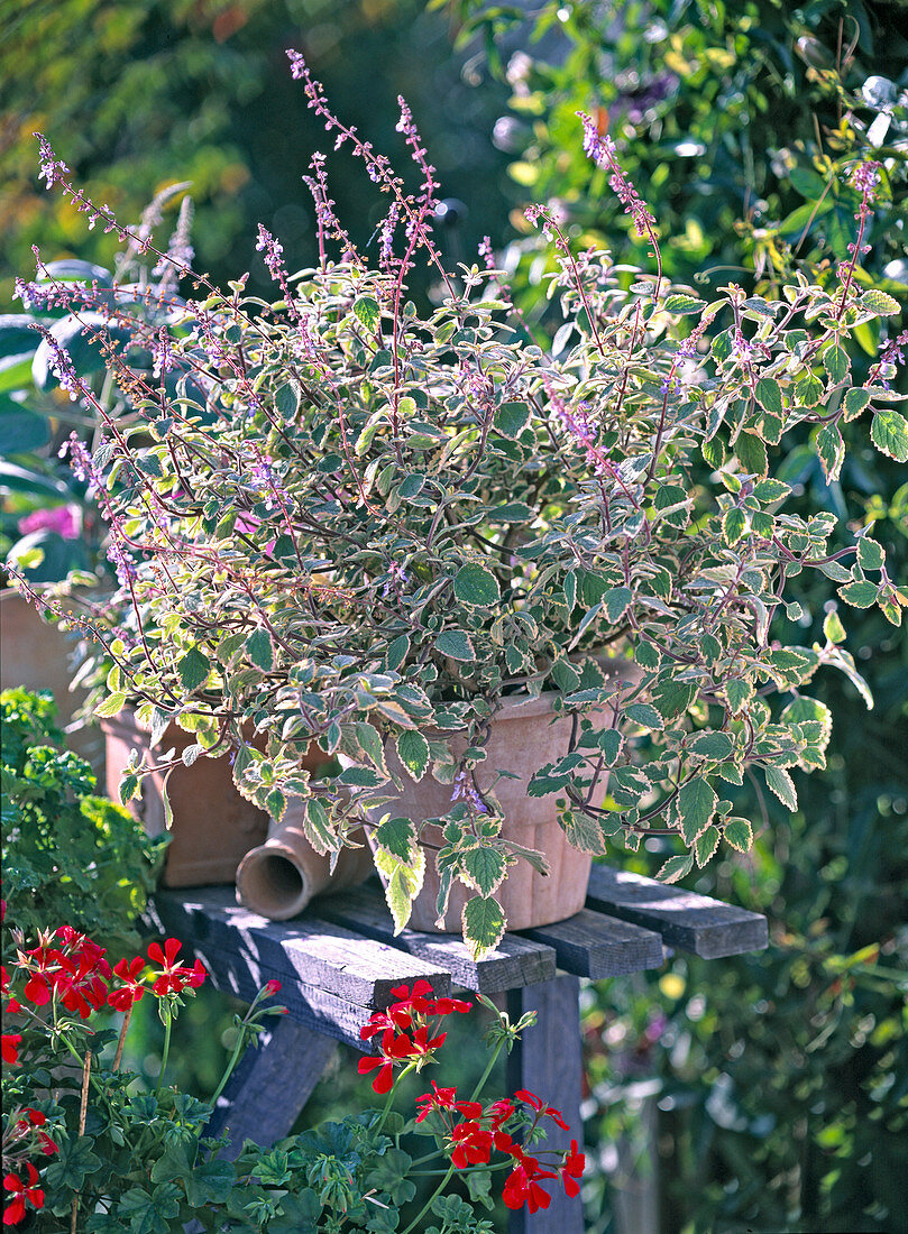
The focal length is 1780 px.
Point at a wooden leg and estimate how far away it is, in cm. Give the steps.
Location: (271, 1086)
Endpoints: (221, 1156), (311, 1031)
Size in the image = sqrt((311 - 221)^2 + (1156 - 1031)^2) = 154 px
True size: about 15.4 cm
Depth = focal length * true size / size in the image = 1780 * 15.4 / 154 = 178.0 cm
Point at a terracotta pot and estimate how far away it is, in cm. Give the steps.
Location: (523, 819)
Endpoints: (458, 933), (530, 699)
Size in the image = sqrt((530 - 458)^2 + (933 - 699)^2) = 245 px
True size: about 23.1 cm
Depth = focal length * true size / size in the image = 1780 * 23.1 / 245 = 167.8 cm
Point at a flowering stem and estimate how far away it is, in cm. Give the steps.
Location: (229, 1068)
Endpoints: (211, 1105), (245, 1033)
Size in the image = sqrt((245 - 211)^2 + (1105 - 1033)^2) = 80 px
True size: about 7.0 cm
Depth = focal length * true size / size in the image = 1780 * 7.0 / 80 = 155.8 cm
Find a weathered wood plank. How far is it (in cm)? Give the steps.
Location: (297, 947)
Endpoints: (155, 902), (449, 991)
Size in the image = sqrt((449 - 155)^2 + (991 - 902)^2) = 307 px
True size: about 29.7 cm
Depth = focal length * true size / size in the image = 1780 * 29.7 / 307 = 172.2 cm
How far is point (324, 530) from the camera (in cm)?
162.2
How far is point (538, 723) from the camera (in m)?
1.662
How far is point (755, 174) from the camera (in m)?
2.083
